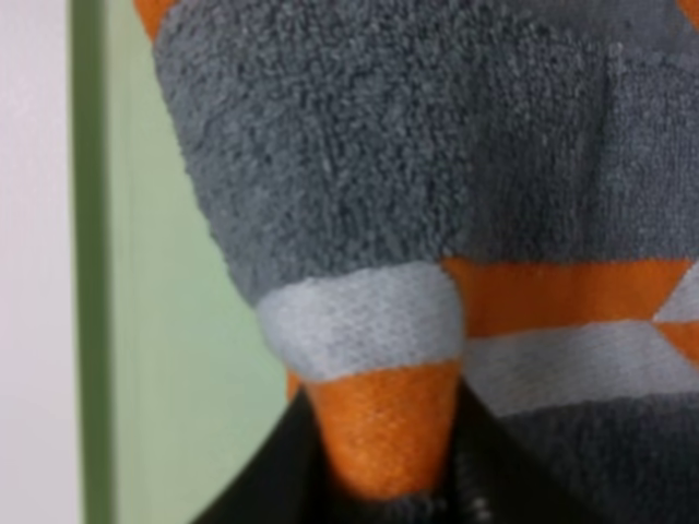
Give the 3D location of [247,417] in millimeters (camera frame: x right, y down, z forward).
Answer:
(-37, 57, 239)

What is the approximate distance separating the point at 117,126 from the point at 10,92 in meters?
0.049

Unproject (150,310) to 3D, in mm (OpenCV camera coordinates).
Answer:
(-75, 19, 248)

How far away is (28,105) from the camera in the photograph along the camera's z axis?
254 millimetres

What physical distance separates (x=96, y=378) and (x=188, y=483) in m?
0.053

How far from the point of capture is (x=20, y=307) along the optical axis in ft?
0.876

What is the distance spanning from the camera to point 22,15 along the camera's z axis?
9.89 inches

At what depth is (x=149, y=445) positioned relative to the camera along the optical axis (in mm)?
251

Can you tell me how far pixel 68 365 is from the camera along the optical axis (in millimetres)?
263

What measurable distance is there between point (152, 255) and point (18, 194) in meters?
0.062

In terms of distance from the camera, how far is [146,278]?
0.247 meters

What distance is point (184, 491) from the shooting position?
248 mm

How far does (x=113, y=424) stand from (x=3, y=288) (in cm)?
7.2

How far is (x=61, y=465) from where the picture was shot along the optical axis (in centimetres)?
26.6

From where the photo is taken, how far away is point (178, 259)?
0.243 metres

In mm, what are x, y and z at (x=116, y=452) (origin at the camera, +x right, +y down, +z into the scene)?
(-90, 74, 255)

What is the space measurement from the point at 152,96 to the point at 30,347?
0.370 ft
